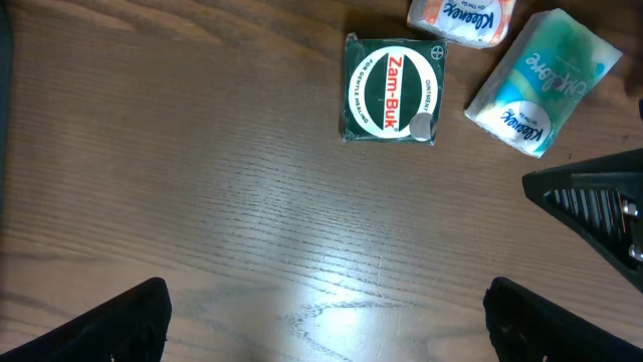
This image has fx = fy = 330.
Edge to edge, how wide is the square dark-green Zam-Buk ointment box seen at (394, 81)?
Just about 0.059 meters.
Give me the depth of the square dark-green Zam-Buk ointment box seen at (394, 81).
0.200 meters from the camera.
